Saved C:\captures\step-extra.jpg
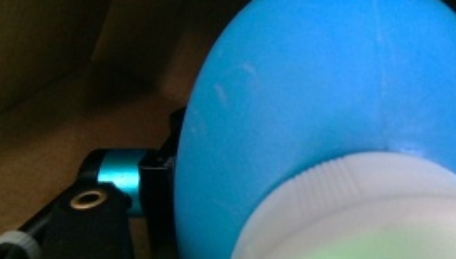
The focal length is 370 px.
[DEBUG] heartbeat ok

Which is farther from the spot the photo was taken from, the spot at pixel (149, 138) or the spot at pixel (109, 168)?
the spot at pixel (149, 138)

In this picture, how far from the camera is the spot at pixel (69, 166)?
125 mm

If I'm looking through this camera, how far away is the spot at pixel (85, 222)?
81 mm

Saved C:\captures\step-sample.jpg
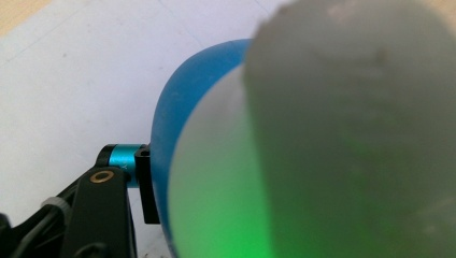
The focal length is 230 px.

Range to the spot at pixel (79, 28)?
223 mm

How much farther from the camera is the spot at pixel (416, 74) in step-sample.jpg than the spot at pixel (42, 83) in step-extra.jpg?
82 mm

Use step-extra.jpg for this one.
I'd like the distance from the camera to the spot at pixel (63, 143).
133 mm

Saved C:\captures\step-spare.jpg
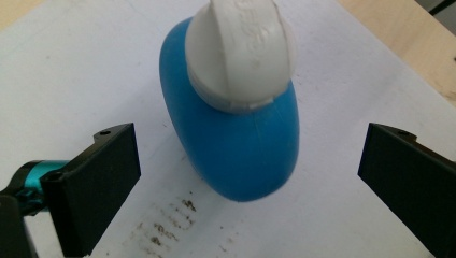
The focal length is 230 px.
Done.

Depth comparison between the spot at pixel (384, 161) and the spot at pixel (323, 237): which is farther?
the spot at pixel (323, 237)

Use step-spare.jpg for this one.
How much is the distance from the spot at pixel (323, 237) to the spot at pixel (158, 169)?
187 mm

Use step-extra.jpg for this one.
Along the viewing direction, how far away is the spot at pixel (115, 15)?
204 mm

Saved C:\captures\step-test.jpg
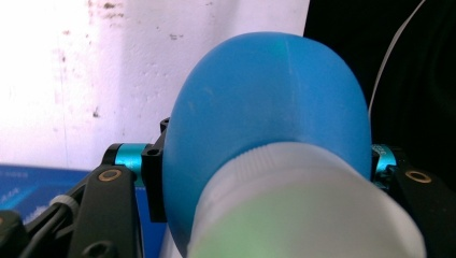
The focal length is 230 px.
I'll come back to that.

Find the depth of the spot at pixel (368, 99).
384 mm

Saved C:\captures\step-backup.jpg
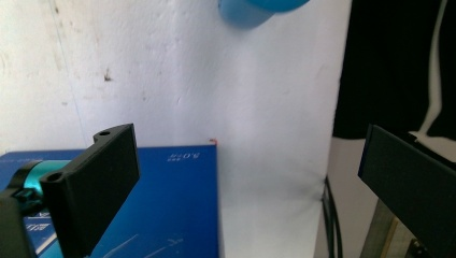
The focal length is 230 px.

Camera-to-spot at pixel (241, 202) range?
313 mm

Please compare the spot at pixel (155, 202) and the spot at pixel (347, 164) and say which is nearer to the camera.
the spot at pixel (155, 202)

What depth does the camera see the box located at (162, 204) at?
182 mm

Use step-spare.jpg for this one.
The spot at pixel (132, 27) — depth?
261 mm

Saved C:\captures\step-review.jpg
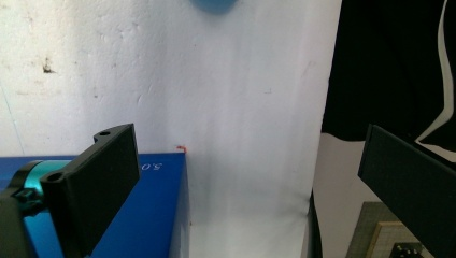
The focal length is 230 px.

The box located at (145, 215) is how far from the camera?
151 mm

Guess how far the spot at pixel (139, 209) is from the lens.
157 mm

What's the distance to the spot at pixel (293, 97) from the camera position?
231 mm

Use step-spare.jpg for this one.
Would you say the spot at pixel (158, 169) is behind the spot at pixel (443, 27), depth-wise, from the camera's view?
no

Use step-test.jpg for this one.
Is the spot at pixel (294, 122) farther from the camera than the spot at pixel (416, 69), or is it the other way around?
the spot at pixel (416, 69)

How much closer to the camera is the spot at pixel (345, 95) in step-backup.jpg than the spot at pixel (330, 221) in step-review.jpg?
793 mm

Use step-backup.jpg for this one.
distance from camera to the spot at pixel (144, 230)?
158 mm

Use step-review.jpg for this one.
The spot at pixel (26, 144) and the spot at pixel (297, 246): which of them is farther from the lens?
the spot at pixel (297, 246)

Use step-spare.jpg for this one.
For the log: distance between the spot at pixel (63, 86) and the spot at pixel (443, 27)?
516 mm

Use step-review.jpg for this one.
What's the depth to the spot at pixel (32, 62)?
197 mm

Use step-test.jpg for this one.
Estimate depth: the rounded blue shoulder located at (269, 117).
78 mm

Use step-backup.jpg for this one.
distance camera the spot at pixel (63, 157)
257 mm

